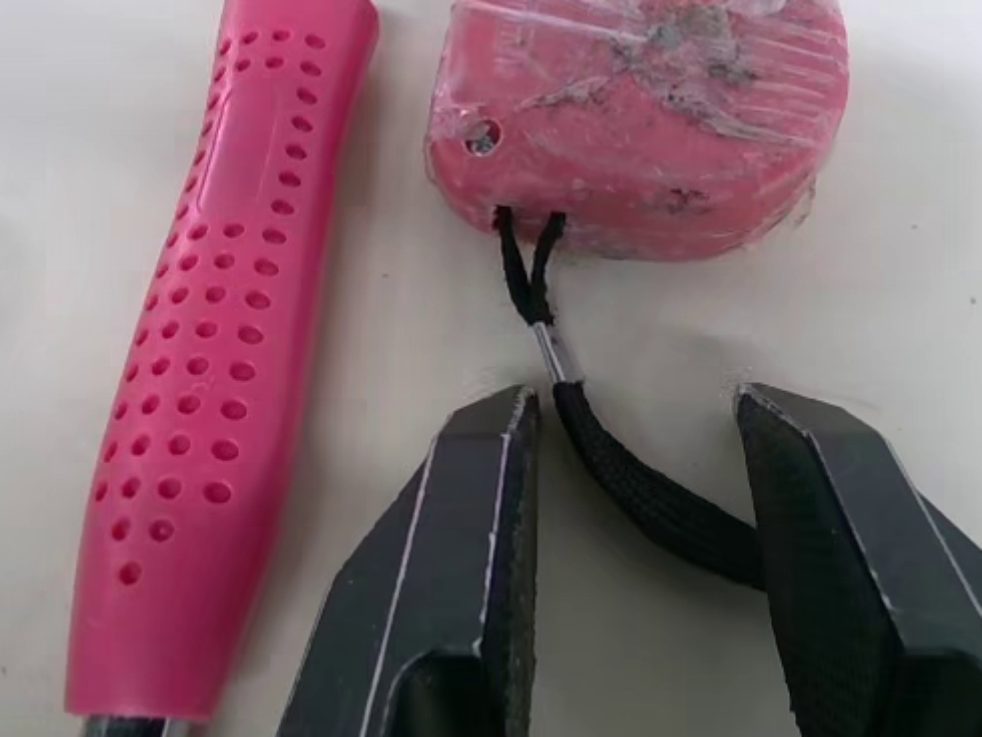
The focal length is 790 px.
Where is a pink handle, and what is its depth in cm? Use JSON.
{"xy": [201, 435], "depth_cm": 8.6}
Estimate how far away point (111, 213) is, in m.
0.111
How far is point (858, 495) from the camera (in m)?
0.067
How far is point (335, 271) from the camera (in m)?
0.109
